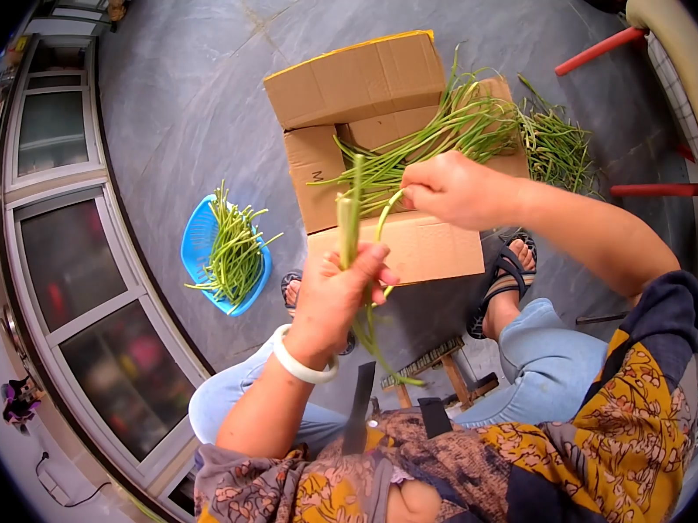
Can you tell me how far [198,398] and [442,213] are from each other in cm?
37.6

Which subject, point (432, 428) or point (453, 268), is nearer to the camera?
point (432, 428)

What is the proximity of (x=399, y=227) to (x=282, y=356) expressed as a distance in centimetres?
33.0

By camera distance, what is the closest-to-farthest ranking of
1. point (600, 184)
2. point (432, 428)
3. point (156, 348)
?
point (432, 428) < point (600, 184) < point (156, 348)

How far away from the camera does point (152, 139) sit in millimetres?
729

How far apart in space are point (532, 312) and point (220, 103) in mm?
888

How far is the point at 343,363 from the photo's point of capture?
77.0 centimetres

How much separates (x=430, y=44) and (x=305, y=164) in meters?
0.34

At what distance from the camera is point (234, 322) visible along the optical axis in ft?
2.75

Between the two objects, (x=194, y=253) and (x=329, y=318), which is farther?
(x=194, y=253)

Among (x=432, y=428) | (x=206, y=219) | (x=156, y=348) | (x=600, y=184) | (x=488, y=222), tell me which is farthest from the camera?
(x=156, y=348)

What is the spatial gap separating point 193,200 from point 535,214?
86.4 cm

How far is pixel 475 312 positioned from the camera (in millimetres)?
571

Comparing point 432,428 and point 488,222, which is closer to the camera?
point 488,222

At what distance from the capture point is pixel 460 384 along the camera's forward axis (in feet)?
1.82

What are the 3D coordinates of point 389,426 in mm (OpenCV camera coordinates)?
(47, 198, 274)

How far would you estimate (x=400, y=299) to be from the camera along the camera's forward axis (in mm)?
640

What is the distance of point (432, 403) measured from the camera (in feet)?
0.90

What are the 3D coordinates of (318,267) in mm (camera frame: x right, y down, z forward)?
(-28, 6, 252)

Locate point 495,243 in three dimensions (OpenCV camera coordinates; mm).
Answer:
(327, -39, 537)

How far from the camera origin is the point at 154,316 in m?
0.83

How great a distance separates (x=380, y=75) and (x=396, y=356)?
2.191ft

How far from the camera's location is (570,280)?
1.639ft
